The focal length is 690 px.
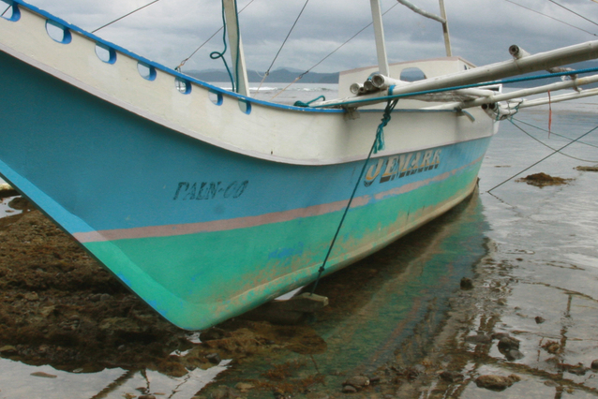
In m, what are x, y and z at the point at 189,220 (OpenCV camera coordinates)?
(-0.88, 0.16, 5.75)

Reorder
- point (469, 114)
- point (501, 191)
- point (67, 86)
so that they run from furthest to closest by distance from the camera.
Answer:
point (501, 191) > point (469, 114) > point (67, 86)

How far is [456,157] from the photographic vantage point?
40.2ft

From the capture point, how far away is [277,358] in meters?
5.93

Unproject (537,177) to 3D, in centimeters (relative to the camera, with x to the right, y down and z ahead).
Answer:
(685, -65, 1949)

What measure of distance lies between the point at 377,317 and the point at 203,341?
6.40ft

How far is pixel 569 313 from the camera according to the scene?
24.1ft

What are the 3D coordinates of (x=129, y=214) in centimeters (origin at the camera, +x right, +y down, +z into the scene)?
(-127, 10, 535)

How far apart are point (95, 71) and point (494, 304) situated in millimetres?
5065

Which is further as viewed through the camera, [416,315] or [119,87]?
[416,315]

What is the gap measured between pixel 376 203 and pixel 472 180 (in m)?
6.49

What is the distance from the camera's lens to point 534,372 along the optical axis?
570 centimetres

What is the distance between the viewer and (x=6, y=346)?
592 cm

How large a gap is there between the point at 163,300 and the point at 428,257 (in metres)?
5.39

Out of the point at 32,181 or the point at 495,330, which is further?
the point at 495,330

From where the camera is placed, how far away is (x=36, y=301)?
22.6 feet

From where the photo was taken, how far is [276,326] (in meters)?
6.79

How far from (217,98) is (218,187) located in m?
0.75

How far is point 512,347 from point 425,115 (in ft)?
13.8

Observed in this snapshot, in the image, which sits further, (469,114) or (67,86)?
(469,114)

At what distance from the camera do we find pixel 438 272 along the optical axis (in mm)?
9257

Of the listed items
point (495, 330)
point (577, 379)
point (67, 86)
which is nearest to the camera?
point (67, 86)

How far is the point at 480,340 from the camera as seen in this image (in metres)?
6.50
